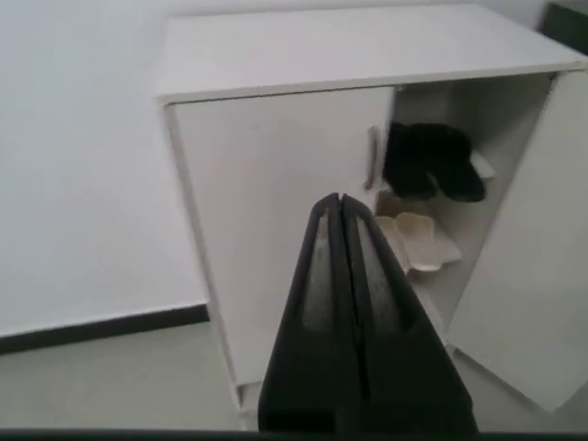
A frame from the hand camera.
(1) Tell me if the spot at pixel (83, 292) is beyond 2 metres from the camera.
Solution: No.
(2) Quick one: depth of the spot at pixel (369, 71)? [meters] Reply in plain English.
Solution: The camera sees the spot at pixel (369, 71) at a depth of 0.449 metres.
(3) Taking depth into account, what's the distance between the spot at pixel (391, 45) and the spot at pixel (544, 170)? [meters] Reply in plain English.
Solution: Measured point to point, the spot at pixel (391, 45) and the spot at pixel (544, 170) are 0.301 metres apart.
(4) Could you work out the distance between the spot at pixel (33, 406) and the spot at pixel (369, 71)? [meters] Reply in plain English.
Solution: Between the spot at pixel (33, 406) and the spot at pixel (369, 71), the distance is 1.076 metres.
